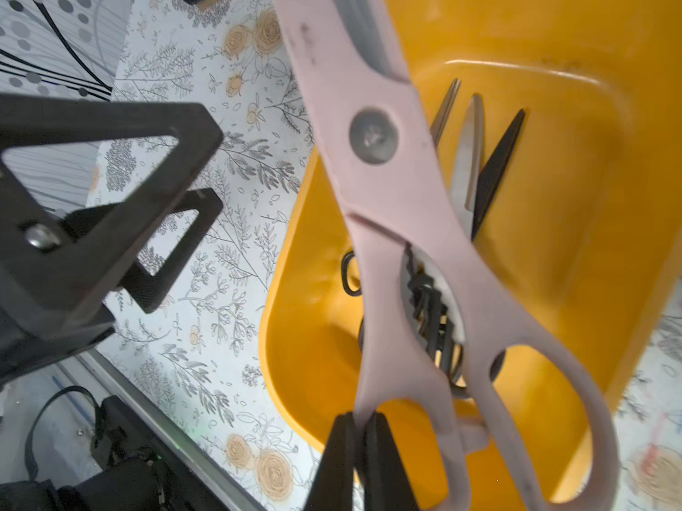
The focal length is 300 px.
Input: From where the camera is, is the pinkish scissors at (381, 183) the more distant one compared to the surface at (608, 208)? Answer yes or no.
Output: No.
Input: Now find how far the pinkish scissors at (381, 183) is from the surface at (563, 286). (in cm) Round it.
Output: 15 centimeters.
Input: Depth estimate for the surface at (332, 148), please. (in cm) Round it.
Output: 7 centimeters.
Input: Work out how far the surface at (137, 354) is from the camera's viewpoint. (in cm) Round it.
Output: 35 centimeters.
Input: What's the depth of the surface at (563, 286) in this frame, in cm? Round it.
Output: 17 centimeters.
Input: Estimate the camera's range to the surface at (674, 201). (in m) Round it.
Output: 0.11 meters.
